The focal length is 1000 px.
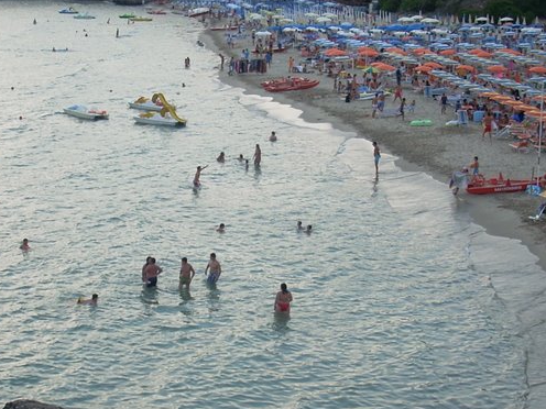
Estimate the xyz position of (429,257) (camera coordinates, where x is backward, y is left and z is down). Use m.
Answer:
(-28.73, -4.44, 1.53)

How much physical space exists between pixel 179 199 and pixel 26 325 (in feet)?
41.3

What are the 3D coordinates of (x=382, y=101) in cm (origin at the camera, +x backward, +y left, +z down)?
(-4961, -535, -505)

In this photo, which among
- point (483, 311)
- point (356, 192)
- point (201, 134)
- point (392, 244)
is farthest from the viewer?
point (201, 134)

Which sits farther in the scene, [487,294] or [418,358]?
[487,294]

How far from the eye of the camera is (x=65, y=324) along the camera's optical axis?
23.0 m

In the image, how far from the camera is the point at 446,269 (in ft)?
90.8

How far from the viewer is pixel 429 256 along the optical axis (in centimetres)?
2883

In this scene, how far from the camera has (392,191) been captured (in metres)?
35.8

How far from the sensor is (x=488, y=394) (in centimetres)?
2007

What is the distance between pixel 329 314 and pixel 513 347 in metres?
4.37

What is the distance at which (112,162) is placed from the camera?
4115 cm

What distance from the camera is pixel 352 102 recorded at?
5215 cm

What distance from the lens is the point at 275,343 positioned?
73.5 feet

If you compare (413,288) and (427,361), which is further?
(413,288)

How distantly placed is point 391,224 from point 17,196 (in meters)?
13.4

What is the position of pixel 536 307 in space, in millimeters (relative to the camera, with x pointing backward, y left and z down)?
(-24328, -6280, 2469)

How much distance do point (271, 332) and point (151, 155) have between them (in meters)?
20.7

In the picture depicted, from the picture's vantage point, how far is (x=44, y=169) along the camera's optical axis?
3957 centimetres

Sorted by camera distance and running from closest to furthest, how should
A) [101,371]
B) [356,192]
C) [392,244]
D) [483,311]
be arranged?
[101,371] → [483,311] → [392,244] → [356,192]

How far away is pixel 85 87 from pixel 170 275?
3686 centimetres

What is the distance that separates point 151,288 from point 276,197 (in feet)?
35.3

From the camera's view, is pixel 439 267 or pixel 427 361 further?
pixel 439 267
